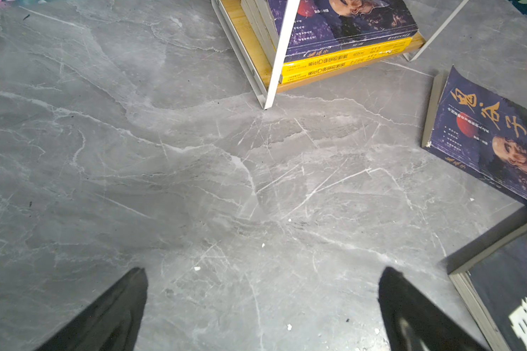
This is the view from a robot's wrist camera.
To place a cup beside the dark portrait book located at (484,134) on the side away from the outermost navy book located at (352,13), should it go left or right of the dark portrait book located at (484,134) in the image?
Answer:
Right.
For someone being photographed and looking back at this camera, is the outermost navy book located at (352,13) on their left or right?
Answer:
Left.
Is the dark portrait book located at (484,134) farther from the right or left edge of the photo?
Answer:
Left.
